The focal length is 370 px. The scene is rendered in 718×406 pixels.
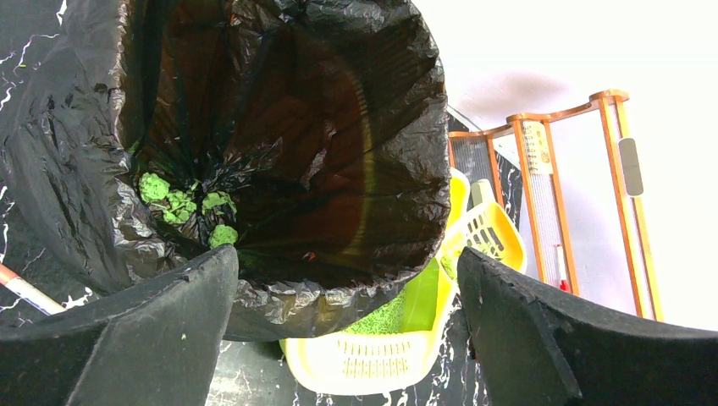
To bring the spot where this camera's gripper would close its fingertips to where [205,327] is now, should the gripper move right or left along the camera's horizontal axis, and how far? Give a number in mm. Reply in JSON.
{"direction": "left", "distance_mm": 44}

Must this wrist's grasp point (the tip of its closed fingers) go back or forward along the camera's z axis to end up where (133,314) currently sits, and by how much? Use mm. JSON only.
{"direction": "back", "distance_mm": 72}

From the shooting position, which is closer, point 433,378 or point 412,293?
point 412,293

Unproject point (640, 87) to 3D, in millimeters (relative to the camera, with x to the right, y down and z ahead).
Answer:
(551, -228, 690)

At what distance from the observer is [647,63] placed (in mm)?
639

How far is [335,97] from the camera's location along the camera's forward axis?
396mm

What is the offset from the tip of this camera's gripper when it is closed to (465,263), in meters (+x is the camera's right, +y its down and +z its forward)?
(0.045, 0.004, -0.012)

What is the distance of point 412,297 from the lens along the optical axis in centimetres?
64.4

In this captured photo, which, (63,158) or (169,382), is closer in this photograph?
(169,382)

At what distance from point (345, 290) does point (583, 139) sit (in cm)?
79.2

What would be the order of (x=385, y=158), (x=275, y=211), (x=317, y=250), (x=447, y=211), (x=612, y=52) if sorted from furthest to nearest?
(x=612, y=52) > (x=275, y=211) > (x=317, y=250) > (x=385, y=158) > (x=447, y=211)

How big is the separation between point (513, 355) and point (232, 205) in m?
0.423

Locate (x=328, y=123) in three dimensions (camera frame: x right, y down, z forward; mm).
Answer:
(-28, -95, 421)

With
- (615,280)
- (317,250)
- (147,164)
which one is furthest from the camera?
(615,280)

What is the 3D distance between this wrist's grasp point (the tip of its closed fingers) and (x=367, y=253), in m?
0.180

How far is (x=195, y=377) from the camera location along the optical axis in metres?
0.108

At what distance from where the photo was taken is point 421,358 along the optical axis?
1.821ft

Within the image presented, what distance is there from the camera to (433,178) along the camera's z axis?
1.026 feet

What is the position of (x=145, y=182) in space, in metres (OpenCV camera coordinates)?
(-0.235, -0.028, 0.412)

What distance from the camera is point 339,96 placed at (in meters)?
0.393

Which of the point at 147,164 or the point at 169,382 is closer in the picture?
the point at 169,382

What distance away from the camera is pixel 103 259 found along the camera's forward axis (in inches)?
6.69

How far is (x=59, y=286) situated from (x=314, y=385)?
301 mm

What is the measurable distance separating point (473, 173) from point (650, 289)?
1.306 ft

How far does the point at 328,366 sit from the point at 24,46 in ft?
1.617

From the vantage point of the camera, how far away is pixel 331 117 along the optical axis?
0.414 m

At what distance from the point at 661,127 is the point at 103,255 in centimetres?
101.2
